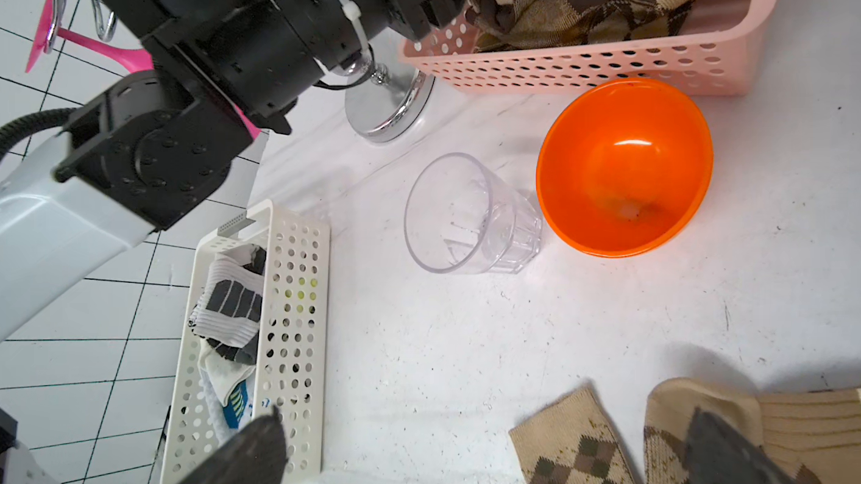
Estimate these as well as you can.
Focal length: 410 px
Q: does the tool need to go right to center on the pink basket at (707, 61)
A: Yep.
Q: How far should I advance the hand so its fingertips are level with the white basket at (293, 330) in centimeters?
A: 28.2
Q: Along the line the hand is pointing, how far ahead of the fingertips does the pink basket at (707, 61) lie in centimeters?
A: 19.0
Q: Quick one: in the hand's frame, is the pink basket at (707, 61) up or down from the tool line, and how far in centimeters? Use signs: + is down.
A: -5.1
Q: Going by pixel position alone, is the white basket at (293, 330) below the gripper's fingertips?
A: Nope.
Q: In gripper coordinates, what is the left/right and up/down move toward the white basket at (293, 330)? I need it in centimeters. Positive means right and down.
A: (-21.1, 23.0)
